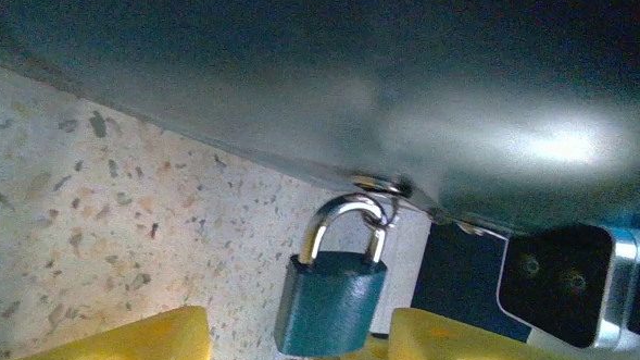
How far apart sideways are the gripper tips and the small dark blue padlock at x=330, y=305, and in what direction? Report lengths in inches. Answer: 0.3 inches to the right
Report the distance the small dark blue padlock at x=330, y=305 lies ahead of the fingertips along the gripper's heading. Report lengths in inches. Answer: 0.2 inches
